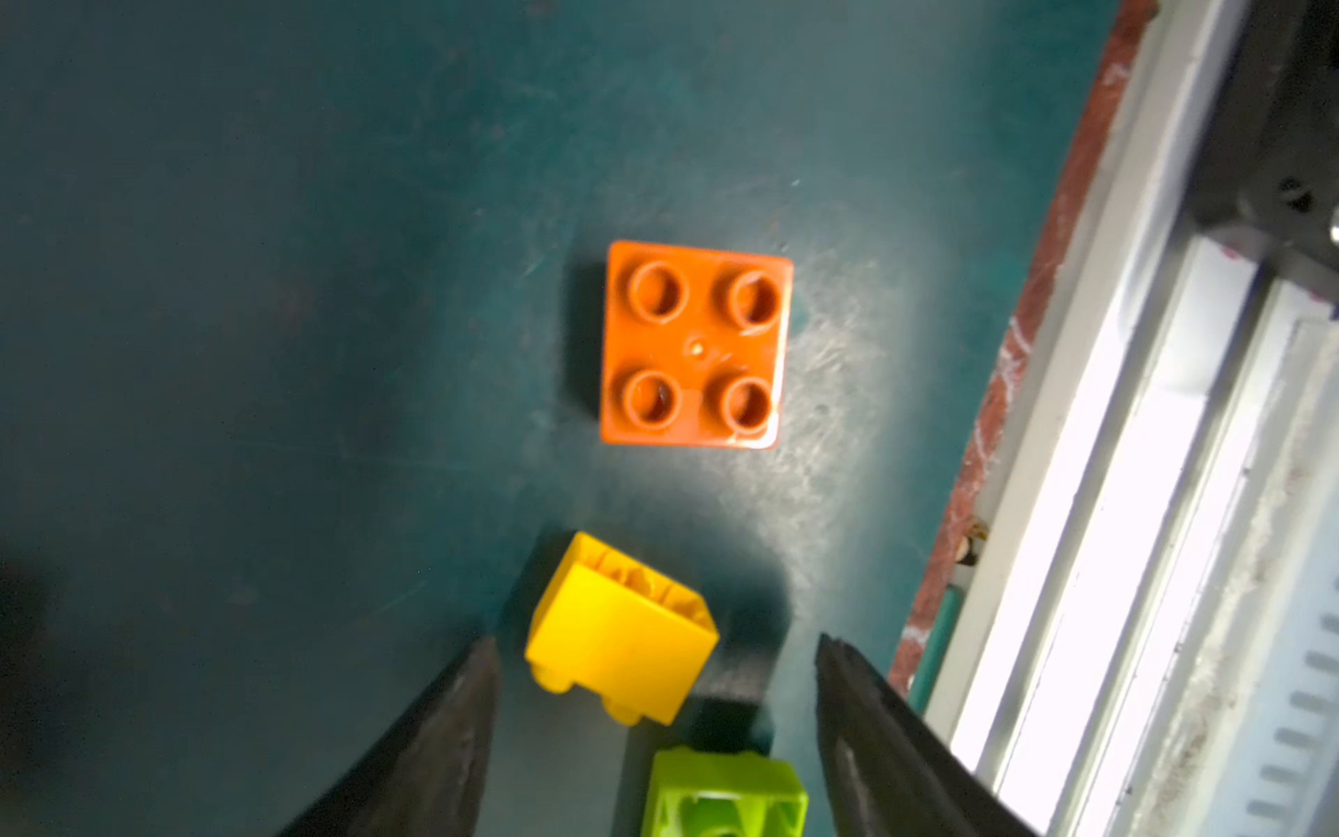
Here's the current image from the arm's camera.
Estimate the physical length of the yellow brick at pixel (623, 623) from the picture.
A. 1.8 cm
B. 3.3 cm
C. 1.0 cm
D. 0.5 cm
B
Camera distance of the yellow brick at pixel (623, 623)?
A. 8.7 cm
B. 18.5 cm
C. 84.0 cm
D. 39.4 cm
A
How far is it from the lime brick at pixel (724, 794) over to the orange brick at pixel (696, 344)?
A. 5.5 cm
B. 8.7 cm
B
